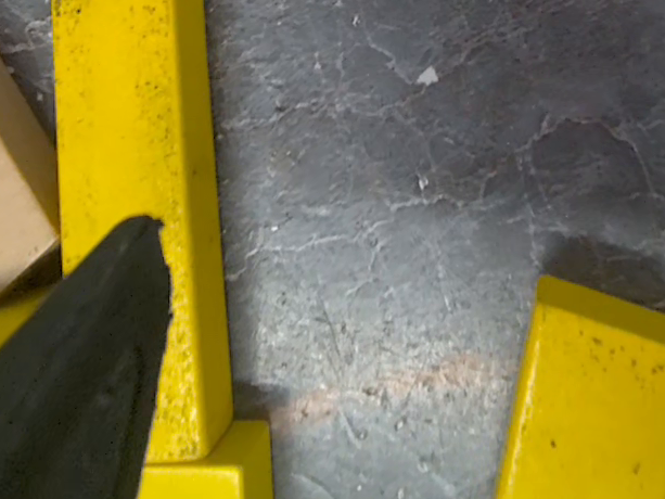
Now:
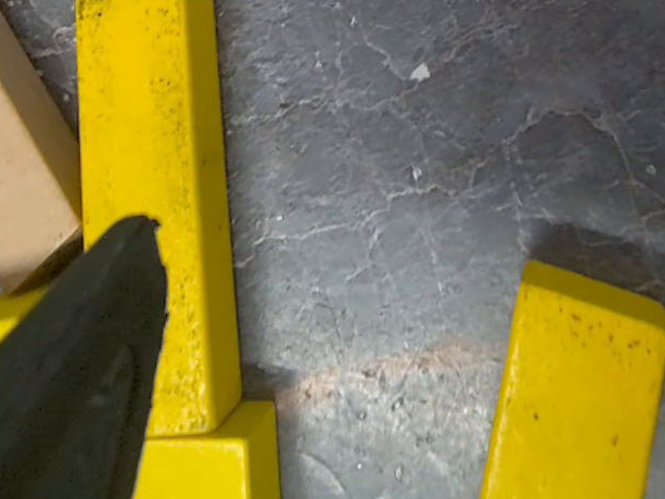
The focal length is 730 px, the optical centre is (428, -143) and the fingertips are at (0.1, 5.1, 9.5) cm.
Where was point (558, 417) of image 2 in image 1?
[576, 444]
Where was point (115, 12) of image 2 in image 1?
[96, 9]
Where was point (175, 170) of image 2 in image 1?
[163, 181]
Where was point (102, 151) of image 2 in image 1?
[82, 159]
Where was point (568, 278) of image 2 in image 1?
[584, 294]
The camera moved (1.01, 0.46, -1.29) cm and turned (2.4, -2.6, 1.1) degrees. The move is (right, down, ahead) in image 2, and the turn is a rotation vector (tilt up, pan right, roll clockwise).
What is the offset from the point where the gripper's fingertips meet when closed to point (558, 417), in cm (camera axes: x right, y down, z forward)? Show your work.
In image 1: (576, 444)
Lens distortion: small
Corrected for the turn = (576, 444) rotated by (-2.4, 2.6, -1.1) degrees = (629, 500)
Shift in y = 500 − 417 = 83 px
Pixels from centre = 500 − (-143) = 643 px
Depth = (focal length × move down − pixels from centre × move ahead) ÷ shift = (730 × 0.46 − 643 × (-1.29)) ÷ 83 = (335.8 − (-829.47)) ÷ 83 = 1165.27 ÷ 83 = 14.0 cm
Right of the camera ≈ 2.5 cm
Down from the camera ≈ 10.0 cm
Offset = (right, down, depth) − fingertips = (2.5, 10.0, 14.0) − (0.1, 5.1, 9.5) = (2.4, 4.9, 4.5) cm
Between the fingers? no
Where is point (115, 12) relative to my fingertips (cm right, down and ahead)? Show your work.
In image 1: (96, 9)
Lens distortion: small
Corrected for the turn = (96, 9) rotated by (-2.4, 2.6, -1.1) degrees = (135, 44)
Shift in y = 44 − 12 = 32 px
Pixels from centre = 44 − (-143) = 187 px
Depth = (focal length × move down − pixels from centre × move ahead) ÷ shift = (730 × 0.46 − 187 × (-1.29)) ÷ 32 = (335.8 − (-241.23)) ÷ 32 = 577.03 ÷ 32 = 18.0 cm
Right of the camera ≈ -7.7 cm
Down from the camera ≈ 3.6 cm
Offset = (right, down, depth) − fingertips = (-7.7, 3.6, 18.0) − (0.1, 5.1, 9.5) = (-7.8, -1.5, 8.5) cm
Between the fingers? no
